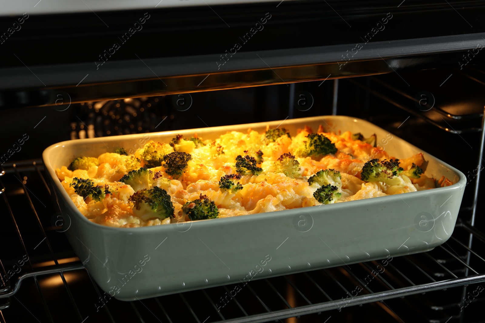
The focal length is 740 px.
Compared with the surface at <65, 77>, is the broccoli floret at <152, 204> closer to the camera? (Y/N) N.
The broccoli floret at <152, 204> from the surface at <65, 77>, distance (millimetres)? ~126 millimetres
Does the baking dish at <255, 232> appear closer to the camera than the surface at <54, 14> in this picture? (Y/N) N.
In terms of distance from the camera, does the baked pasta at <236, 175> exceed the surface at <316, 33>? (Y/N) Y.
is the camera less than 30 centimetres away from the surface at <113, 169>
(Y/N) N.
